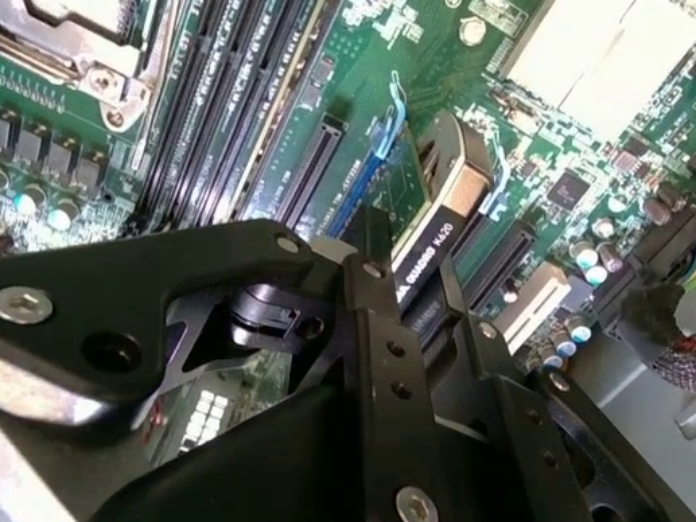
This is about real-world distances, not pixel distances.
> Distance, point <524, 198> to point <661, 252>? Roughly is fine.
53mm.
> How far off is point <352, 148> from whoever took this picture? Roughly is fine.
187mm.
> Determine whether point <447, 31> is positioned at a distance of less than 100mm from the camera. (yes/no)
No.
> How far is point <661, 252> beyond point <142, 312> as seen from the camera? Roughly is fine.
110mm.
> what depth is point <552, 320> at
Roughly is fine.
217mm.
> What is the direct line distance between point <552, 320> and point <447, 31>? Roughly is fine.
122mm.
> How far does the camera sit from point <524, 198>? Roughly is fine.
193mm.
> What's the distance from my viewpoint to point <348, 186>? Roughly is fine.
194mm.
